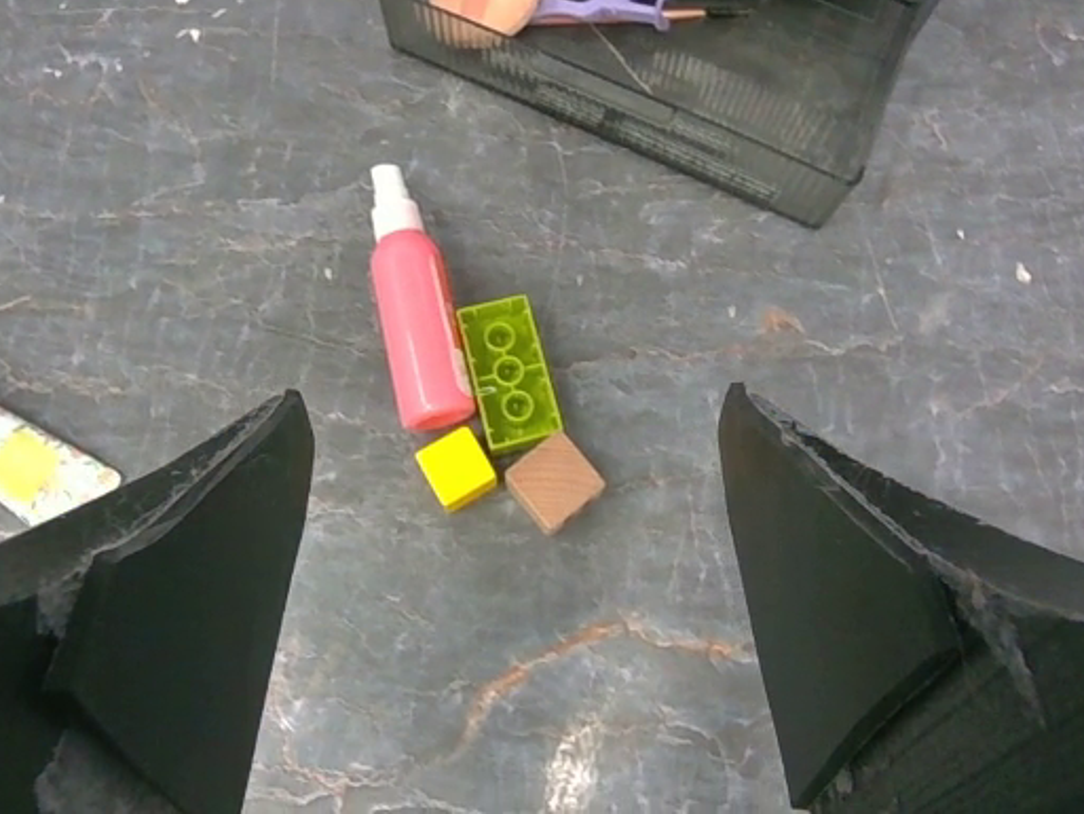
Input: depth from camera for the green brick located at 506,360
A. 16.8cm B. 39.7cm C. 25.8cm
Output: B.
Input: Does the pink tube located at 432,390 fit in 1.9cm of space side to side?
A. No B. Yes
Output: A.
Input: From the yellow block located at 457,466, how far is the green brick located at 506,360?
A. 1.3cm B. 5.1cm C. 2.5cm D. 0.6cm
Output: B.
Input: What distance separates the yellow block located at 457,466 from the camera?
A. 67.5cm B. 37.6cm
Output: B.
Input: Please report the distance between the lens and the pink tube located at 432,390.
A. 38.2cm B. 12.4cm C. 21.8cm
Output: A.
